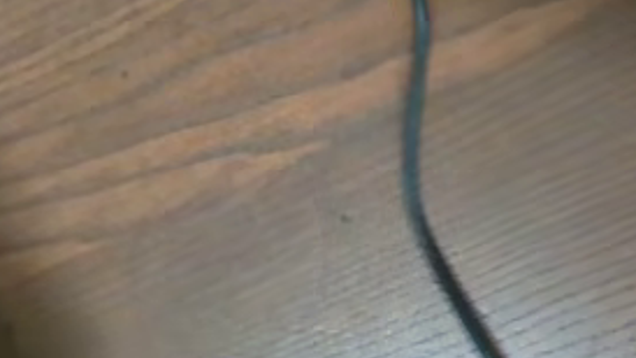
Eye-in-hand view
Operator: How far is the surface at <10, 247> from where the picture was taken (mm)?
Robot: Looks like 329 mm.
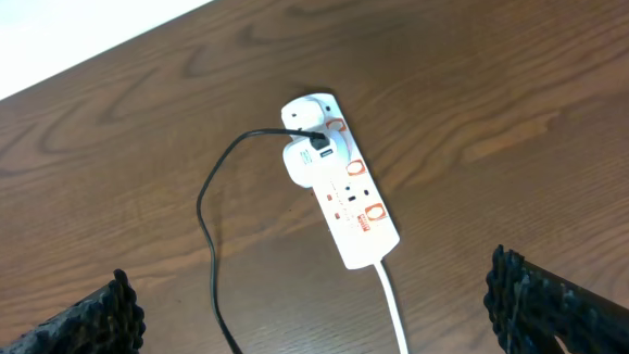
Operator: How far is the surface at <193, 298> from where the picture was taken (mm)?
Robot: Looks like 422 mm.
